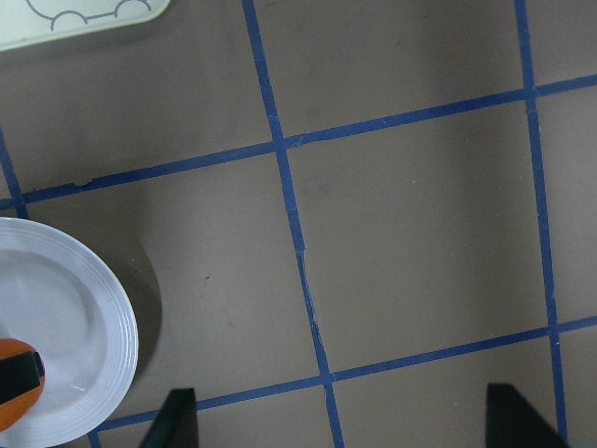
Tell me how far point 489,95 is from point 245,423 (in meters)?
0.401

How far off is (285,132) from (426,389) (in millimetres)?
298

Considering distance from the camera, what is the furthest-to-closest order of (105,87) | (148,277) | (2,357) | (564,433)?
1. (564,433)
2. (148,277)
3. (105,87)
4. (2,357)

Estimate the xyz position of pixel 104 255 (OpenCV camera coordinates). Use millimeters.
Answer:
(-183, 30, 452)

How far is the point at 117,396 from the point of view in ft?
1.446

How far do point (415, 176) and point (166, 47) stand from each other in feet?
0.833

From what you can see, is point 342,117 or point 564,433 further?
point 564,433

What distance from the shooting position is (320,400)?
1.600 feet

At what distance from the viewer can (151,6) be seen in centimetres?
41.1

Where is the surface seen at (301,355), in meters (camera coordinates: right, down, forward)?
(0.003, 0.132, 0.478)

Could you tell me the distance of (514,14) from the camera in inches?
16.75

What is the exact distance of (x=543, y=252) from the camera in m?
0.467

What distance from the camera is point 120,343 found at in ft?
1.425

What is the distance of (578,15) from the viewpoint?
427mm

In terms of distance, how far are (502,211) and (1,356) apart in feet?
1.430

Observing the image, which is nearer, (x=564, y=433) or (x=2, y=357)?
(x=2, y=357)

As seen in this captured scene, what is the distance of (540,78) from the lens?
43.6 centimetres

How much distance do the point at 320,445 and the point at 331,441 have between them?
0.013 metres

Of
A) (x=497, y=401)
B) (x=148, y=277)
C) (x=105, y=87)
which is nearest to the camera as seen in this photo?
(x=497, y=401)

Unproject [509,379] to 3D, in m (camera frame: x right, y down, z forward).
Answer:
(0.220, 0.162, 0.492)

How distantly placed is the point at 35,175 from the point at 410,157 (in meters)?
0.346

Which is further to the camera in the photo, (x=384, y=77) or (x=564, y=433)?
(x=564, y=433)

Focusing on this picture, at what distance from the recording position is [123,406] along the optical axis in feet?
1.577
